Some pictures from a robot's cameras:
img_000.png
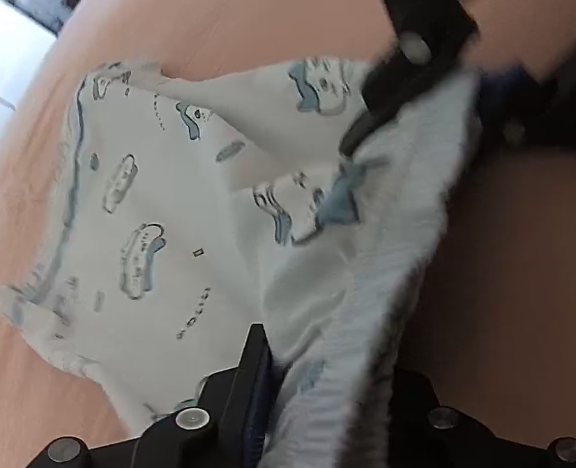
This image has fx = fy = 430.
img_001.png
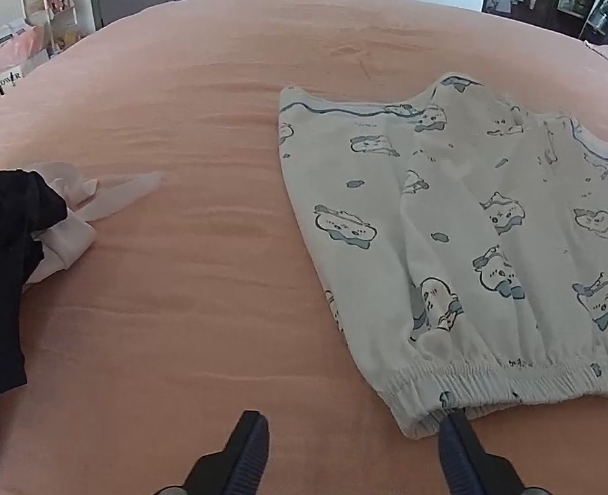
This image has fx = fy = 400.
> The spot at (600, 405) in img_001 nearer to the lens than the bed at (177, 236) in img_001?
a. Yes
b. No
a. Yes
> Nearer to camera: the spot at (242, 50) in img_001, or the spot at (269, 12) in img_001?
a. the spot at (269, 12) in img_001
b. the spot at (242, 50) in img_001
b. the spot at (242, 50) in img_001
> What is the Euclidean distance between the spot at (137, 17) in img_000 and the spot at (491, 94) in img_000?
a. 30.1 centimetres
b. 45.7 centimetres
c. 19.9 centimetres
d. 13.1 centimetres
b. 45.7 centimetres
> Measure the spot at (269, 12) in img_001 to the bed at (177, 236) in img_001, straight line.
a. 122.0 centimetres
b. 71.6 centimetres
b. 71.6 centimetres
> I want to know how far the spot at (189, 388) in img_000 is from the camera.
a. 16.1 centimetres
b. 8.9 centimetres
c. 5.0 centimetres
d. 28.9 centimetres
a. 16.1 centimetres
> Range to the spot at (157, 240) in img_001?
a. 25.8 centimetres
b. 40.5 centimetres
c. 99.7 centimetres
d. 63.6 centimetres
a. 25.8 centimetres
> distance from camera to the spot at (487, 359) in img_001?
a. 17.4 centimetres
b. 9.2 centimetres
a. 17.4 centimetres
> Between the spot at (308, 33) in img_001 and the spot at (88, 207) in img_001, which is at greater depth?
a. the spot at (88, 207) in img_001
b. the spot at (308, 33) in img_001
b. the spot at (308, 33) in img_001
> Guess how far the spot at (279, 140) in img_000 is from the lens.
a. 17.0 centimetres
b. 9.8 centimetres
a. 17.0 centimetres
